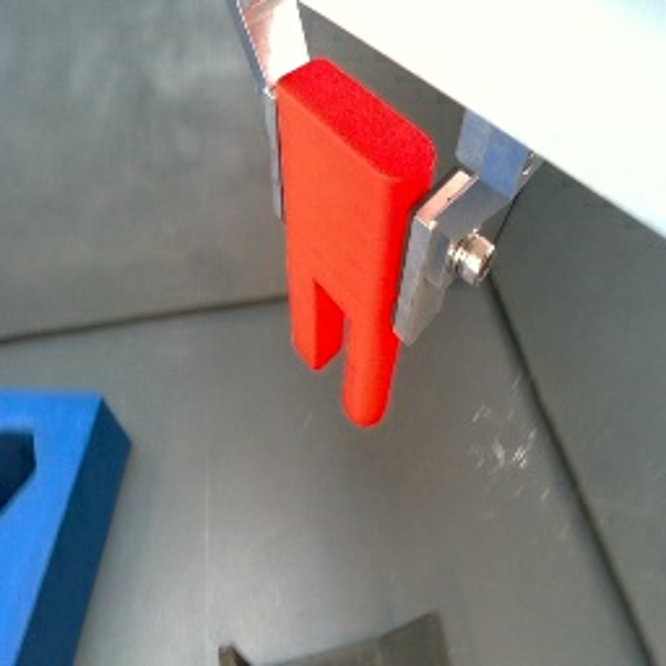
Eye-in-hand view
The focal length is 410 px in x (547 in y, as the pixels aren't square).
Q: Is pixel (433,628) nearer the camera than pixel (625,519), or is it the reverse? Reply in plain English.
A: That would be pixel (433,628).
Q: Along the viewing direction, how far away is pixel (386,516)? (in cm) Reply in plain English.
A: That's 27.2 centimetres.
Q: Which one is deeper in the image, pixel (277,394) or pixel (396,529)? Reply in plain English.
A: Pixel (277,394) is more distant.
